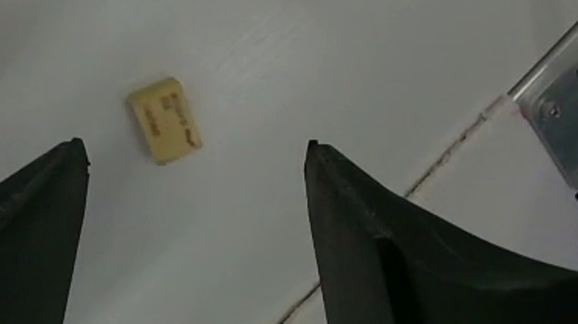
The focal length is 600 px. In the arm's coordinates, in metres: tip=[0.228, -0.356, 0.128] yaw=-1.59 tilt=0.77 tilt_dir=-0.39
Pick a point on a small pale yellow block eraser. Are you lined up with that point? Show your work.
Small pale yellow block eraser: pixel (162, 109)
Spot straight below the gripper: (115, 81)
Gap right in the image ≈ 0.019 m
Gap up in the image ≈ -0.013 m
Image right, in the arm's axes = (cos(yaw), sin(yaw)) = (cos(-1.59), sin(-1.59)) = (-0.019, -1.000)
Image up, in the arm's axes = (-sin(yaw), cos(yaw)) = (1.000, -0.019)
Move = gap right × image right + gap up × image up = 0.019 × (-0.019, -1.000) + (-0.013) × (1.000, -0.019) = (-0.013, -0.019) m
Goal = tip + move = (0.228, -0.356) + (-0.013, -0.019) = (0.215, -0.375) m
Distance to move = √((-0.013)² + (-0.019)²) = 0.023 m
Lined up (within 0.02 m)? 0.023 ≥ 0.02, so no
